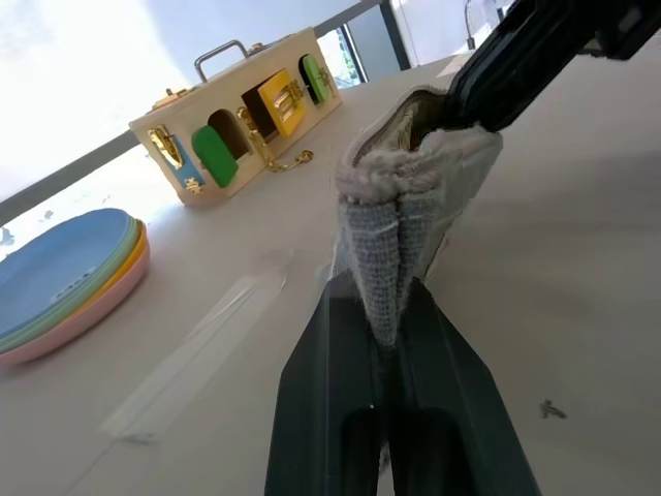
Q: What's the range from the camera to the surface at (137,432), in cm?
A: 23.4
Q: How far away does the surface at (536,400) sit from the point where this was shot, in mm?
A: 150
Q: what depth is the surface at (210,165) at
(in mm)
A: 500
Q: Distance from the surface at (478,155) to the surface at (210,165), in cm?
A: 45.7
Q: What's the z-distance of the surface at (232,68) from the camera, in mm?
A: 530
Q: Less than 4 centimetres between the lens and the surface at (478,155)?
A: no
